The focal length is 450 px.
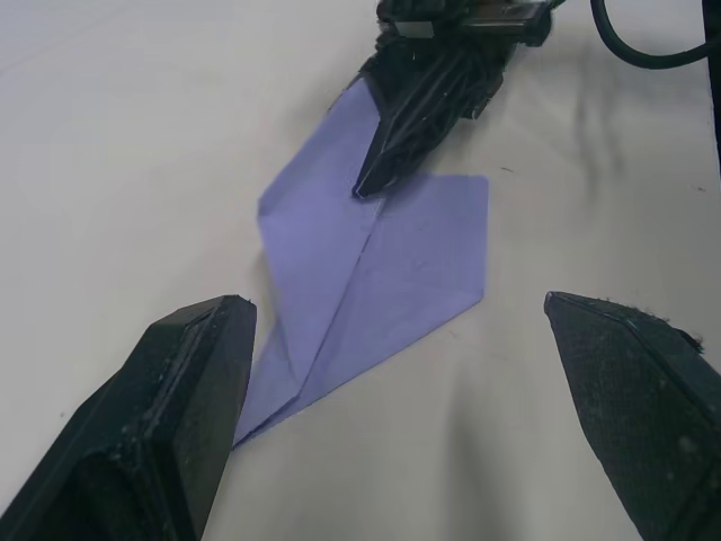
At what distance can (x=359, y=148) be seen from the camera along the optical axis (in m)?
0.197

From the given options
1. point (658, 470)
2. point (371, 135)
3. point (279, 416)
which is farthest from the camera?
point (371, 135)

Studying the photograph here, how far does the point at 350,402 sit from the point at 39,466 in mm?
100

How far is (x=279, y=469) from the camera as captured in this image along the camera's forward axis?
0.444 ft

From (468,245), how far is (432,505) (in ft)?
0.322

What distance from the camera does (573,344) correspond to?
89 millimetres

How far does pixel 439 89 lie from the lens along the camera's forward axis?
0.605ft

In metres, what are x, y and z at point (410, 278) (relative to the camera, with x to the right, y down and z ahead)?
(0.019, 0.004, 0.173)

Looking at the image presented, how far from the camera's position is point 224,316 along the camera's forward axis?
0.079m

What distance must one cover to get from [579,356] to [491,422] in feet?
0.215

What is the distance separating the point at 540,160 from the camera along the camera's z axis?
21.6cm

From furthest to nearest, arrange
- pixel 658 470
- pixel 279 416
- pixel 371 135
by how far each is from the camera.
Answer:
pixel 371 135 > pixel 279 416 > pixel 658 470

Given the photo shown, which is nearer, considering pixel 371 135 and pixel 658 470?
pixel 658 470

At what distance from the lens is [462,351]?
0.516 feet

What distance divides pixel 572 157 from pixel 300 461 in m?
0.188

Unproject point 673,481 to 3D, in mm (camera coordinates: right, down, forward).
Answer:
(44, 30, 61)

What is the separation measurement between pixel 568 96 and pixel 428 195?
0.115m

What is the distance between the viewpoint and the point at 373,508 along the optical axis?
130 millimetres

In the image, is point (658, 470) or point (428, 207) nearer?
point (658, 470)

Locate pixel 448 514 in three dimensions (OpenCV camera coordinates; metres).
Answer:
(0.026, 0.072, 0.129)

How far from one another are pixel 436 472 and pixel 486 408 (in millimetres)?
27

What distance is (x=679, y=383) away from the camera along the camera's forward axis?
6.1cm

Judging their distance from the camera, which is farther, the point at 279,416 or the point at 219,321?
the point at 279,416
